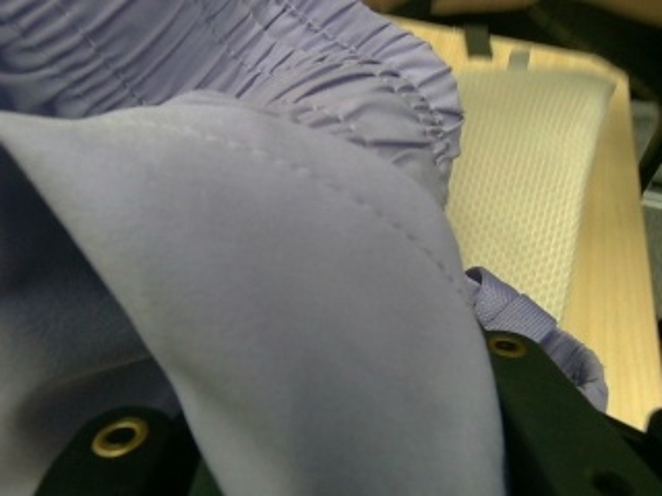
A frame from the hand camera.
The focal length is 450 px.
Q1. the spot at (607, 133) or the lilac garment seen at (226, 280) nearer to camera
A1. lilac garment seen at (226, 280)

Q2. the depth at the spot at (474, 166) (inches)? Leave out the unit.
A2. 10.3

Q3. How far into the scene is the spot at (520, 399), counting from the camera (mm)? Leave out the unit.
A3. 66

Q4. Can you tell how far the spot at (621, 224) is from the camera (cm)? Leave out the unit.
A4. 26.1

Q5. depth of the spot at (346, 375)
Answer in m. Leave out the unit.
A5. 0.062

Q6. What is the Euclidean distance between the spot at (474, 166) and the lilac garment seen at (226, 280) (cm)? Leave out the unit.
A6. 23.2

